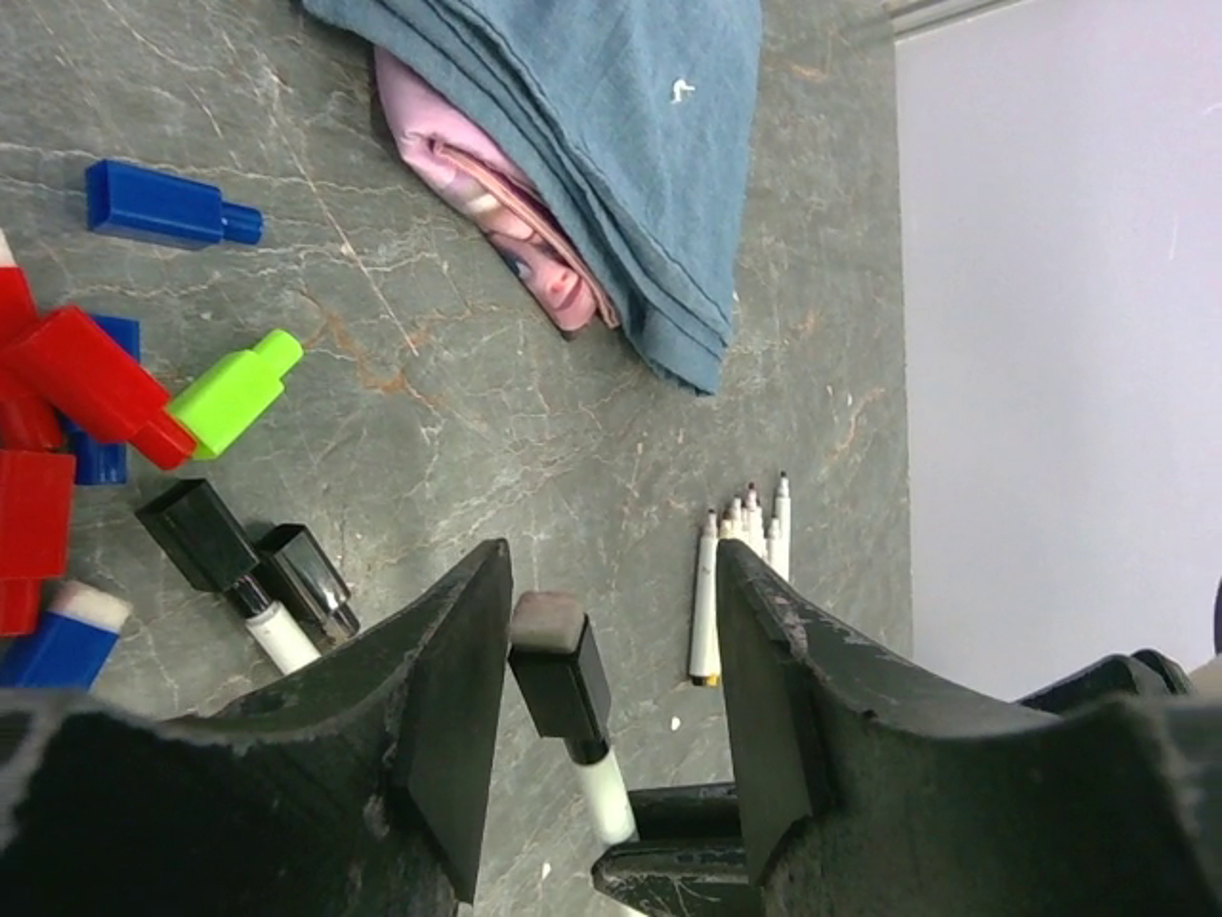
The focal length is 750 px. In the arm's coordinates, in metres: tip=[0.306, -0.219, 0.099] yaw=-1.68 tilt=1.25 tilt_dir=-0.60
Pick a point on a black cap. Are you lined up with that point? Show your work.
Black cap: at (298, 574)
Going straight down, the gripper lands at: (336, 551)
Offset right in the picture ≈ -0.019 m
Offset up in the picture ≈ -0.005 m
Picture right, in the arm's axes = (cos(yaw), sin(yaw)) = (cos(-1.68), sin(-1.68)) = (-0.109, -0.994)
Picture up, in the arm's axes = (-sin(yaw), cos(yaw)) = (0.994, -0.109)
Move = offset right · picture right + offset up · picture up = -0.019 · (-0.109, -0.994) + (-0.005) · (0.994, -0.109) = (-0.003, 0.019) m
New position = tip + move = (0.306, -0.219) + (-0.003, 0.019) = (0.303, -0.200) m
Length of the move = √((-0.003)² + 0.019²) = 0.019 m
Lined up (within 0.02 m)? 0.019 < 0.02, so yes
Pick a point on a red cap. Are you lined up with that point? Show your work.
Red cap: at (20, 593)
Going straight down, the gripper lands at: (336, 551)
Offset right in the picture ≈ -0.073 m
Offset up in the picture ≈ -0.007 m
Picture right, in the arm's axes = (cos(yaw), sin(yaw)) = (cos(-1.68), sin(-1.68)) = (-0.109, -0.994)
Picture up, in the arm's axes = (-sin(yaw), cos(yaw)) = (0.994, -0.109)
Move = offset right · picture right + offset up · picture up = -0.073 · (-0.109, -0.994) + (-0.007) · (0.994, -0.109) = (0.001, 0.073) m
New position = tip + move = (0.306, -0.219) + (0.001, 0.073) = (0.307, -0.146) m
Length of the move = √(0.001² + 0.073²) = 0.073 m
Lined up (within 0.02 m)? 0.073 ≥ 0.02, so no
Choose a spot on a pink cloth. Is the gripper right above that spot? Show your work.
Pink cloth: at (447, 151)
Going straight down, the gripper lands at: (336, 551)
Offset right in the picture ≈ 0.019 m
Offset up in the picture ≈ 0.116 m
Picture right, in the arm's axes = (cos(yaw), sin(yaw)) = (cos(-1.68), sin(-1.68)) = (-0.109, -0.994)
Picture up, in the arm's axes = (-sin(yaw), cos(yaw)) = (0.994, -0.109)
Move = offset right · picture right + offset up · picture up = 0.019 · (-0.109, -0.994) + 0.116 · (0.994, -0.109) = (0.113, -0.032) m
New position = tip + move = (0.306, -0.219) + (0.113, -0.032) = (0.419, -0.251) m
Length of the move = √(0.113² + (-0.032)²) = 0.117 m
Lined up (within 0.02 m)? 0.117 ≥ 0.02, so no
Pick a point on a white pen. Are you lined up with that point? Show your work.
White pen: at (701, 658)
Going straight down, the gripper lands at: (336, 551)
Offset right in the picture ≈ 0.202 m
Offset up in the picture ≈ -0.054 m
Picture right, in the arm's axes = (cos(yaw), sin(yaw)) = (cos(-1.68), sin(-1.68)) = (-0.109, -0.994)
Picture up, in the arm's axes = (-sin(yaw), cos(yaw)) = (0.994, -0.109)
Move = offset right · picture right + offset up · picture up = 0.202 · (-0.109, -0.994) + (-0.054) · (0.994, -0.109) = (-0.076, -0.195) m
New position = tip + move = (0.306, -0.219) + (-0.076, -0.195) = (0.230, -0.414) m
Length of the move = √((-0.076)² + (-0.195)²) = 0.209 m
Lined up (within 0.02 m)? 0.209 ≥ 0.02, so no
